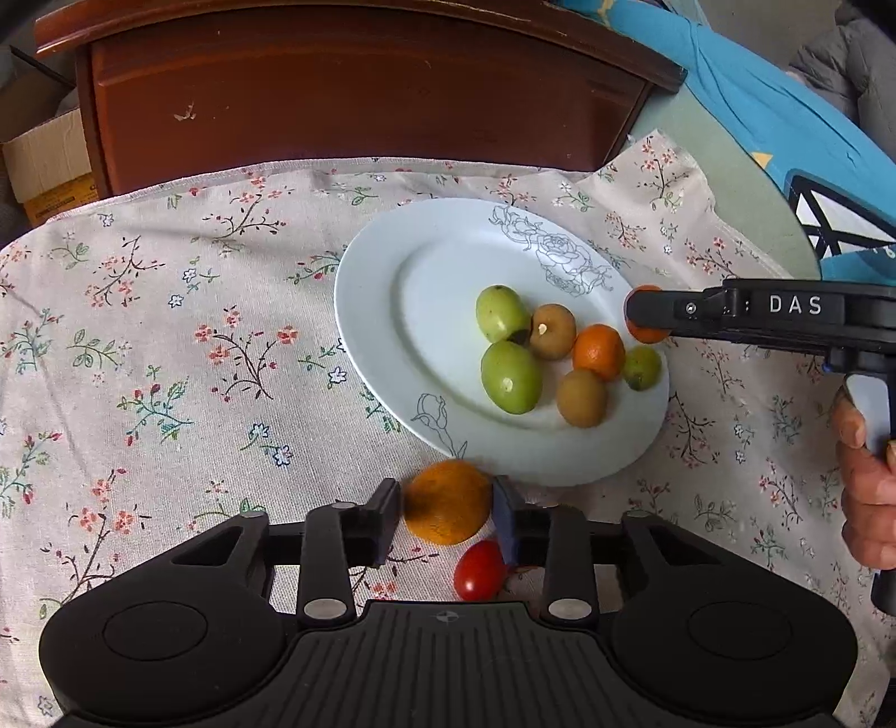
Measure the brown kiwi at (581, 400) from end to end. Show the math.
Actual span ≈ 2.9 cm
Endpoints: (581, 369), (581, 427)
Span in the image = 427 - 369 = 58 px
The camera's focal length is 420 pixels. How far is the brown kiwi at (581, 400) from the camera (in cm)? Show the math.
Depth = focal length · actual span / span in the image = 420 · 2.9 / 58 = 21.0 cm
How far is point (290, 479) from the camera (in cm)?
16.2
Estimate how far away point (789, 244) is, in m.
0.233
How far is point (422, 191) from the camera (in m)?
0.276
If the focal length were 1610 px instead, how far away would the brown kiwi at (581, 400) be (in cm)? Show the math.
Depth = focal length · actual span / span in the image = 1610 · 2.9 / 58 = 80.5 cm
